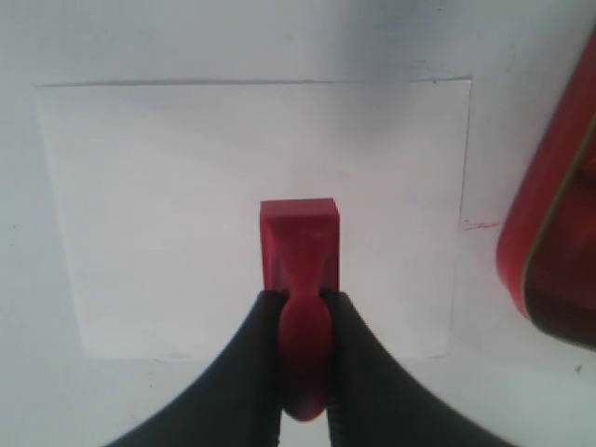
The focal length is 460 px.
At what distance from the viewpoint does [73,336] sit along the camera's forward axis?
18.7cm

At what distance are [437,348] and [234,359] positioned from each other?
0.410ft

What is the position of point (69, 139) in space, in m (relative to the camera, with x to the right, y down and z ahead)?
(-0.081, -0.023, 0.164)

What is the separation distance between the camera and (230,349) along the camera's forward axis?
0.087m

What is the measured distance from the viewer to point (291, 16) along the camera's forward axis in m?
0.150

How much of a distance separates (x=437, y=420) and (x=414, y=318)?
0.119 metres

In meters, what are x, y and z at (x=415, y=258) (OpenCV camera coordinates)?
(0.045, 0.021, 0.173)

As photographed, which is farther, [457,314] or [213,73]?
[457,314]

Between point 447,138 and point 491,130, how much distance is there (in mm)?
15

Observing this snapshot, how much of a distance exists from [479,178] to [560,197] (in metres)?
0.027

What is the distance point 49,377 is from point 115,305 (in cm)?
4.7

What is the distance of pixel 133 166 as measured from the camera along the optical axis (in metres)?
0.166

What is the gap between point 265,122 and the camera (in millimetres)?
160

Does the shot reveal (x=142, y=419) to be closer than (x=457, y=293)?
No

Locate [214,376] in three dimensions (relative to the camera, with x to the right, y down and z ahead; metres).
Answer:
(-0.014, 0.029, 0.077)

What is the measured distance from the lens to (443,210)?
6.59 inches

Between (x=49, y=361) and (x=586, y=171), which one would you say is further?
(x=49, y=361)

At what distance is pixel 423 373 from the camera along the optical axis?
0.614 feet

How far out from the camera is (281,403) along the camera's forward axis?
0.096 m

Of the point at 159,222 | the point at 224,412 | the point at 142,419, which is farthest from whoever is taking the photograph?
the point at 142,419

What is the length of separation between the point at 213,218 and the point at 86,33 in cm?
7.5

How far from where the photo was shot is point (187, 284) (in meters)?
0.179

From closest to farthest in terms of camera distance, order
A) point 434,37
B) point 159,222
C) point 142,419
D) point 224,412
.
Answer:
point 224,412 < point 434,37 < point 159,222 < point 142,419
